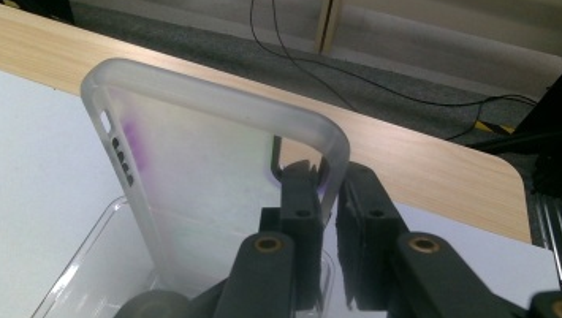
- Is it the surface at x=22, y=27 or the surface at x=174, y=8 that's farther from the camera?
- The surface at x=174, y=8
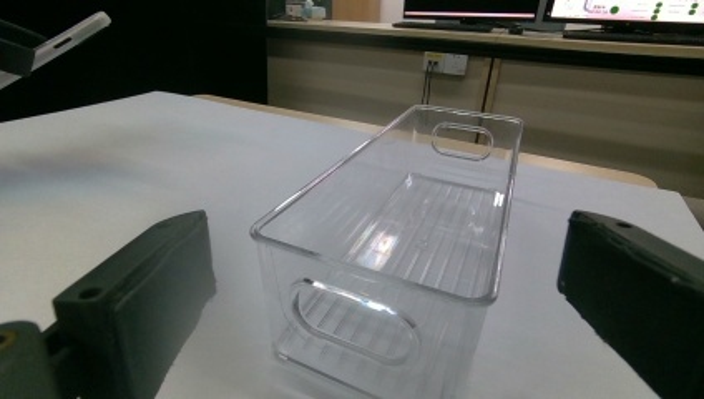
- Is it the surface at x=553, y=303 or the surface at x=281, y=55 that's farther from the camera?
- The surface at x=281, y=55
